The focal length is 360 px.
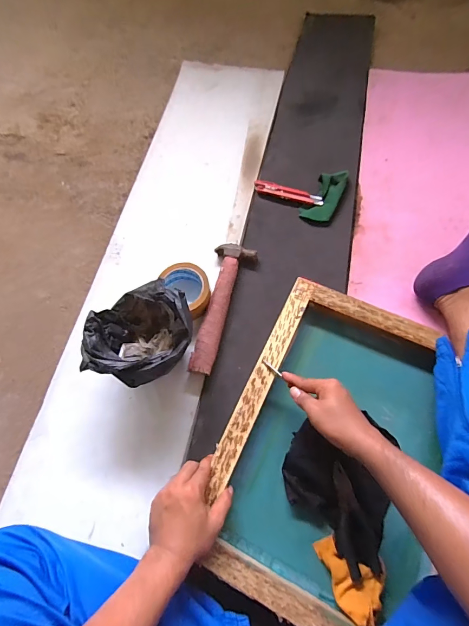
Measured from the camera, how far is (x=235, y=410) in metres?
0.573

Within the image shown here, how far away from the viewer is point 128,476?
0.588 metres

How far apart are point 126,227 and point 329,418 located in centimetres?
55.4

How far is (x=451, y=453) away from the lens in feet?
1.623

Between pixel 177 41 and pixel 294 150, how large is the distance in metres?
0.467

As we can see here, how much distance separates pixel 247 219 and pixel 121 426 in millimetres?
465

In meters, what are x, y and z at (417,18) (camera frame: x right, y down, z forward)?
(0.455, -0.730, 0.881)

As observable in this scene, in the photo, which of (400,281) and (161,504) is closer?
(161,504)

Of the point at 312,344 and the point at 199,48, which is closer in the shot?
the point at 312,344

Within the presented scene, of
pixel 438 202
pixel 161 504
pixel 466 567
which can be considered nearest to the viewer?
pixel 466 567

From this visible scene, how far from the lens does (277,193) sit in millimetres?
750

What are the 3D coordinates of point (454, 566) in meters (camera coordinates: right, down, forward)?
(0.210, 0.241, 0.339)

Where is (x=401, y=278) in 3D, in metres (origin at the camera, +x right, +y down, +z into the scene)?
(0.310, -0.064, 0.661)

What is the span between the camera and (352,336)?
2.047ft

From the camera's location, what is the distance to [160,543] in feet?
1.504

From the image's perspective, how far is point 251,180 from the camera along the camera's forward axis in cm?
77.1

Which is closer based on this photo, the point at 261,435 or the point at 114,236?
the point at 261,435

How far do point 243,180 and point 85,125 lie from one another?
0.440 metres

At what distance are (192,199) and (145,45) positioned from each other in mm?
483

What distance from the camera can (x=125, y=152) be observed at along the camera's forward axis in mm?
842

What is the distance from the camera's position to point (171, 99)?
863 mm

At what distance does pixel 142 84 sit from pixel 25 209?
0.429m

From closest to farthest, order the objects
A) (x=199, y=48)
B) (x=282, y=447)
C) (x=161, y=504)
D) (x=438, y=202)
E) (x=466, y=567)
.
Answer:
(x=466, y=567), (x=161, y=504), (x=282, y=447), (x=438, y=202), (x=199, y=48)
